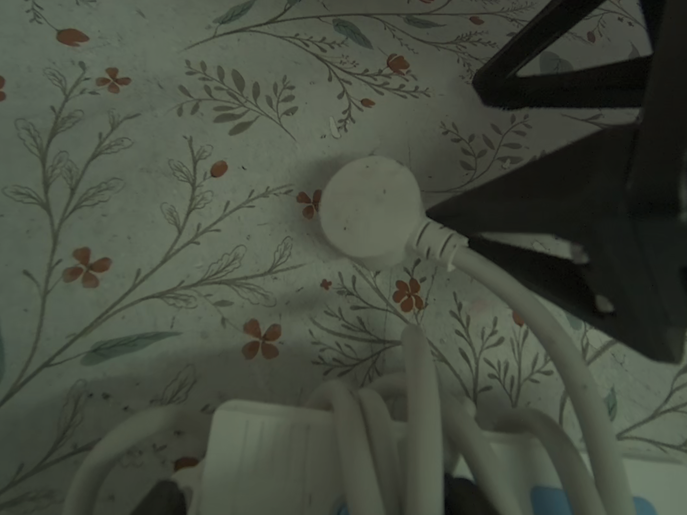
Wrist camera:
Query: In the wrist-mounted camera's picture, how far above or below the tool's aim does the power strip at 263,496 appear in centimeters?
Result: 0.6 up
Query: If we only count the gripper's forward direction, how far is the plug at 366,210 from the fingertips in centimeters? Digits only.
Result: 7.9
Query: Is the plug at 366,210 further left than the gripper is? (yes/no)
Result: No.
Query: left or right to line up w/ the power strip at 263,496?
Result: left
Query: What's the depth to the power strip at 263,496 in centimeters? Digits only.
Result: 9.0
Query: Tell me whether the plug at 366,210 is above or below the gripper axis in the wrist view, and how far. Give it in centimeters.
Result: 3.3 up
